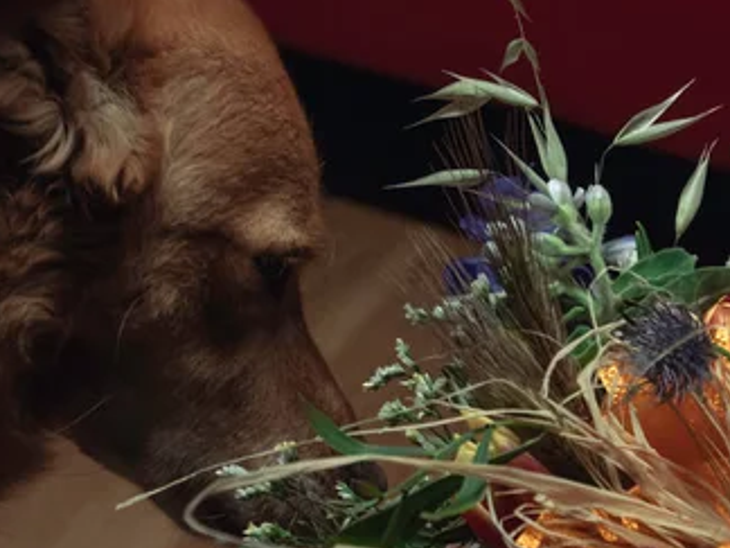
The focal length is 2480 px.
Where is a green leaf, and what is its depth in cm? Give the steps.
Pixel: (399, 517)
Edge pixels: (334, 544), (463, 479)
Span in pixels = sqrt((463 - 334)^2 + (544 - 479)^2) = 144 px
Real span ≈ 5.5 cm
Depth = focal length * real span / span in pixels = 2480 * 5.5 / 144 = 94.7 cm
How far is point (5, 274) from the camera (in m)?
1.195
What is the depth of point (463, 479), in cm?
94.2
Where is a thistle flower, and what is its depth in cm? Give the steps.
Pixel: (668, 348)
Edge pixels: (638, 310), (699, 389)
Span in pixels = sqrt((699 - 638)^2 + (389 - 310)^2) = 100 px
Real span ≈ 3.8 cm
Depth = focal length * real span / span in pixels = 2480 * 3.8 / 100 = 94.2 cm
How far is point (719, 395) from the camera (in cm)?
95.0
